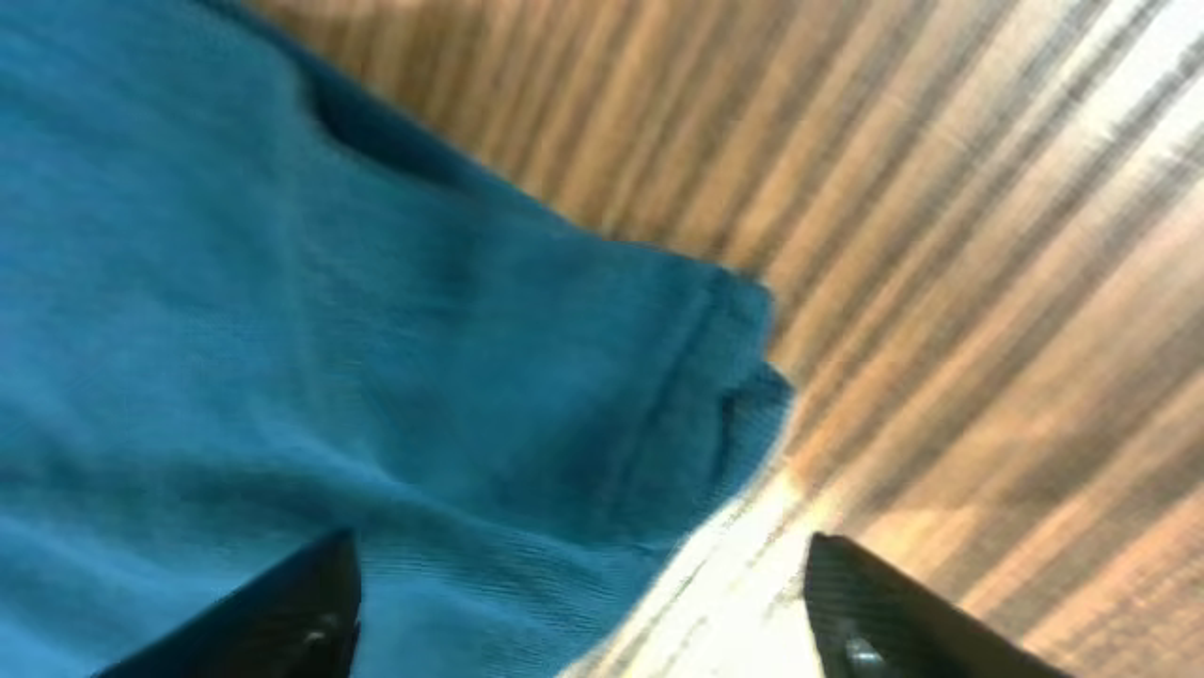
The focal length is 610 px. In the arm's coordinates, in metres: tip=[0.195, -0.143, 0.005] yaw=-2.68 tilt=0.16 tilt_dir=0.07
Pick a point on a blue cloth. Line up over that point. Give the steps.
Blue cloth: at (328, 345)
Where the gripper would land: (607, 505)
Error right in the image ~ -0.049 m
Error up in the image ~ 0.027 m
Image right, in the arm's axes = (cos(yaw), sin(yaw)) = (cos(-2.68), sin(-2.68)) = (-0.895, -0.445)
Image up, in the arm's axes = (-sin(yaw), cos(yaw)) = (0.445, -0.895)
Move = error right * image right + error up * image up = -0.049 * (-0.895, -0.445) + 0.027 * (0.445, -0.895) = (0.056, -0.002) m
Goal = tip + move = (0.195, -0.143) + (0.056, -0.002) = (0.251, -0.145) m
Distance to move = sqrt(0.056**2 + (-0.002)**2) = 0.056 m
Lined up already (within 0.02 m)? 0.056 >= 0.02, so no
